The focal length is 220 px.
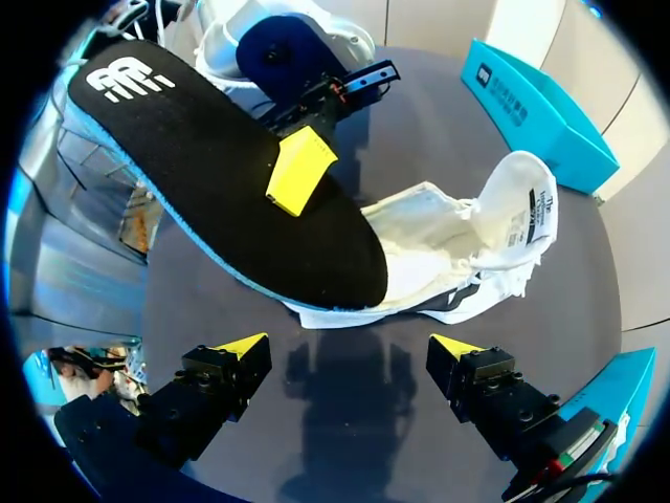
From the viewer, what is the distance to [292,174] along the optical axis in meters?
0.094

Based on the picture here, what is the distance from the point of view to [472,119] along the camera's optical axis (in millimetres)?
328

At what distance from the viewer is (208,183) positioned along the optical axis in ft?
0.228

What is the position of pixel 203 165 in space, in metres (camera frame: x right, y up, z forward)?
(-0.057, 0.037, 0.067)

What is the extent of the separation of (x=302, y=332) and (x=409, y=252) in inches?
5.38

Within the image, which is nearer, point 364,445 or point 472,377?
point 472,377

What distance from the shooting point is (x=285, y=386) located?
20.1cm

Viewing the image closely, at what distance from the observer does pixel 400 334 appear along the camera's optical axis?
21.7 centimetres

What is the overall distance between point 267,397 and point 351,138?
36.5cm

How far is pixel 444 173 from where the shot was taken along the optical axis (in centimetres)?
28.1

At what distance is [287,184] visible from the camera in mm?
94

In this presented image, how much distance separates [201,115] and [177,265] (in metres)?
0.264

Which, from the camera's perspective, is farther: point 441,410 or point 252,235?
point 441,410

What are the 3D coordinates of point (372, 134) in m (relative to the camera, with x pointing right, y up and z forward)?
(0.035, 0.193, 0.306)

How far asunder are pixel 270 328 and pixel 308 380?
0.228ft

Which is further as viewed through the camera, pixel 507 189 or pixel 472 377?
pixel 507 189

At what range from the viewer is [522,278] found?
0.160m

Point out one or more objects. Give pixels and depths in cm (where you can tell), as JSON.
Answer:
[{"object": "insole", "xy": [209, 178], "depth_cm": 7.0}, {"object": "shoe", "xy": [450, 246]}]
